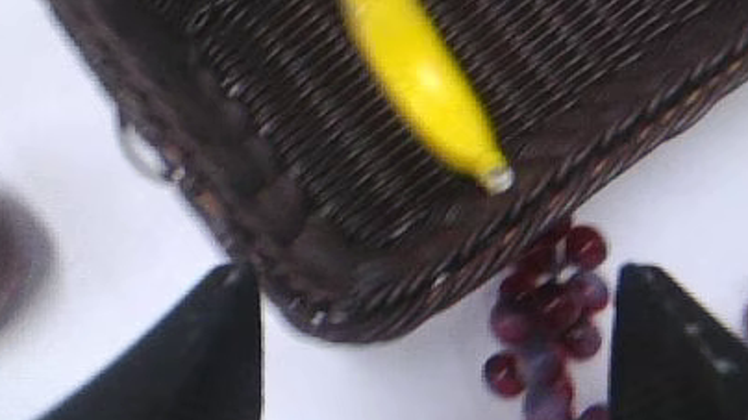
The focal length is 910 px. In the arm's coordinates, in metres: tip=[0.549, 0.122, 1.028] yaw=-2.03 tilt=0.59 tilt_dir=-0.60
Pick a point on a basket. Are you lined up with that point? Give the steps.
Basket: pixel (195, 171)
Going straight down, the gripper lands at: (377, 312)
Error right in the picture ~ -0.059 m
Error up in the picture ~ 0.043 m
Picture right, in the arm's axes = (cos(yaw), sin(yaw)) = (cos(-2.03), sin(-2.03)) = (-0.443, -0.896)
Picture up, in the arm's axes = (-sin(yaw), cos(yaw)) = (0.896, -0.443)
Move = error right * picture right + error up * picture up = -0.059 * (-0.443, -0.896) + 0.043 * (0.896, -0.443) = (0.065, 0.034) m
Target = tip + move = (0.549, 0.122) + (0.065, 0.034) = (0.614, 0.156) m
Distance to move = sqrt(0.065**2 + 0.034**2) = 0.073 m
Lined up (within 0.02 m)? 0.073 >= 0.02, so no
